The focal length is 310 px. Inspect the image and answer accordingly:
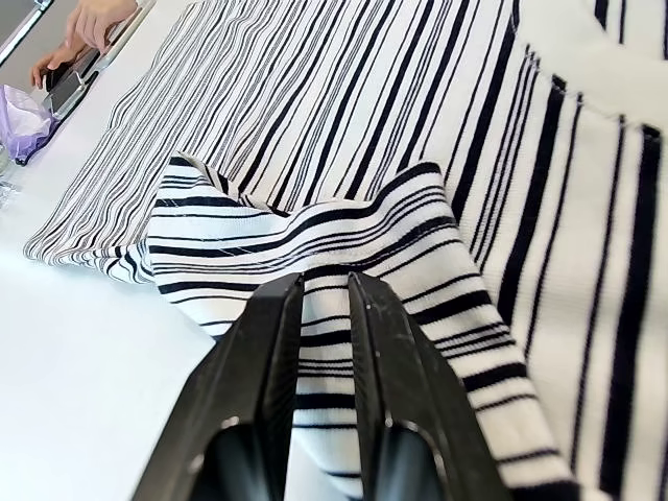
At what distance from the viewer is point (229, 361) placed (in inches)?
2.45

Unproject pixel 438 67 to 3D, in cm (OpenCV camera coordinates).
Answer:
(4.8, -9.5, 14.9)

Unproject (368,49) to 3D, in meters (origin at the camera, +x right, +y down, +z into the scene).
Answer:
(0.018, -0.125, 0.181)

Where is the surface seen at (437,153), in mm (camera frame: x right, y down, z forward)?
(40, -46, 127)

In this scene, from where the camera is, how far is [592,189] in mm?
98

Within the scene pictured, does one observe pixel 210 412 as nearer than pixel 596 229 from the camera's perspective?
Yes

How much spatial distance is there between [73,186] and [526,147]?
40.9 cm

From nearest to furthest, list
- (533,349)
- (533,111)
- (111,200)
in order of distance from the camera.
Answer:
1. (533,349)
2. (533,111)
3. (111,200)

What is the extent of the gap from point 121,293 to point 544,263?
0.209m

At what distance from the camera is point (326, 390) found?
95mm

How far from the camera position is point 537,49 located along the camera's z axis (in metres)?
0.128

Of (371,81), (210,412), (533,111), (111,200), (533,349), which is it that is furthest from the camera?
(111,200)

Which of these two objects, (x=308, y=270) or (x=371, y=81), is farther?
(x=371, y=81)

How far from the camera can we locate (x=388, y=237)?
0.110 m

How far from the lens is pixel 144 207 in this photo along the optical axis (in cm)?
23.3

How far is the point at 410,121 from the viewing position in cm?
14.2

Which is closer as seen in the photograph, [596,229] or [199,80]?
[596,229]

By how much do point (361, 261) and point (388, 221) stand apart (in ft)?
0.061

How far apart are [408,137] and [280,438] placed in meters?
0.126

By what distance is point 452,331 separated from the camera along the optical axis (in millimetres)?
89

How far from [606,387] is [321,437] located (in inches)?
2.96

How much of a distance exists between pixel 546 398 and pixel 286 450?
66 millimetres

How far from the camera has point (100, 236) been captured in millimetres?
246
